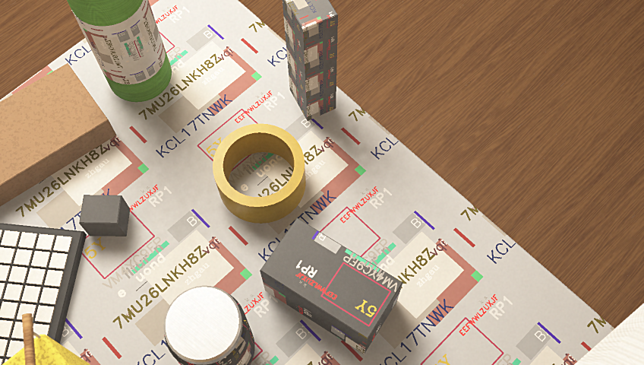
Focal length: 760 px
**Question:** Tell me the distance from the viewpoint to the block at x=105, y=215. No need to be exact.
**Answer:** 79 cm

**Question:** Tell me how far into the scene the box at x=311, y=54 sits, measured from the camera. No need to be exact.
**Answer:** 76 cm

**Question:** From this vantage point, how far off is point x=329, y=85? No need to be exact.
**Answer:** 83 cm

